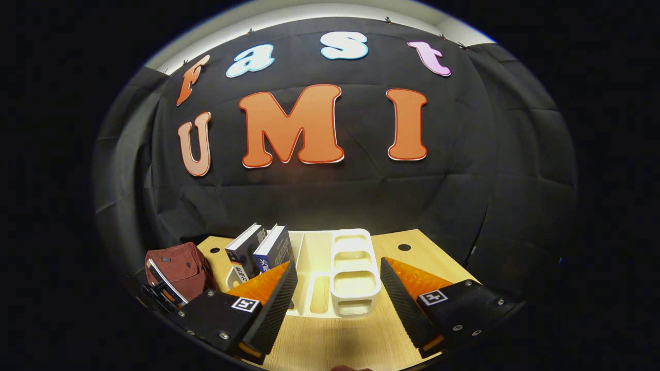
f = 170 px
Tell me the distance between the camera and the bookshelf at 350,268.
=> Approx. 32.1 cm
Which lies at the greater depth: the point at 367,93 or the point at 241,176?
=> The point at 241,176
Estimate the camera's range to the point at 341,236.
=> Approx. 43.3 cm
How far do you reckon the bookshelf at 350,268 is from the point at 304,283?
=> Approx. 21.3 cm
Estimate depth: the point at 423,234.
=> Approx. 67.3 cm
